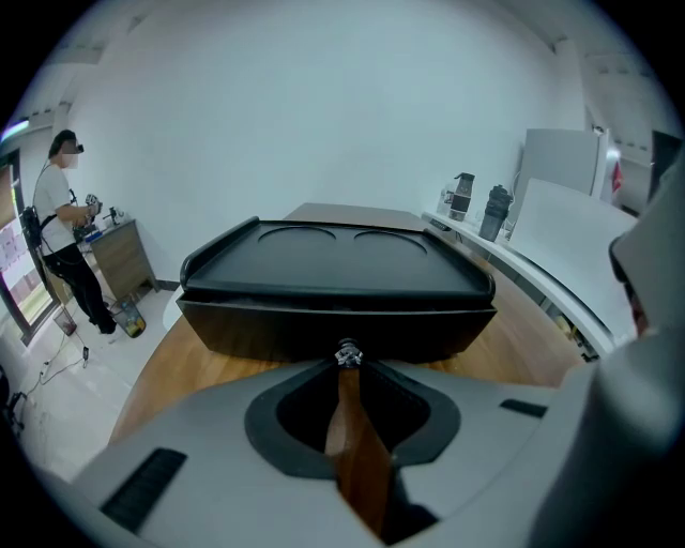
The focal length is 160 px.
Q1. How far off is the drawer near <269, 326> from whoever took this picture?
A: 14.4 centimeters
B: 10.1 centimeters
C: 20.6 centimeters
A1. B

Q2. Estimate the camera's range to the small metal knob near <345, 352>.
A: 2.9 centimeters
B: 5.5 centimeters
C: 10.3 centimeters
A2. C

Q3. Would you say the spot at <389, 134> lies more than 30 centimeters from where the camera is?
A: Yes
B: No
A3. A

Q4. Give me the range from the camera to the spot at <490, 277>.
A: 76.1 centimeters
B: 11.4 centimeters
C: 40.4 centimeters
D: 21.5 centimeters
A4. B

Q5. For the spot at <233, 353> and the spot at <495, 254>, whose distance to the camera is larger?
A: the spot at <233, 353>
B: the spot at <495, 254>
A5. B

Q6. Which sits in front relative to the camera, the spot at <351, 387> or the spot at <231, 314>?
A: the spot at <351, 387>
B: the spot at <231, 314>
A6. B

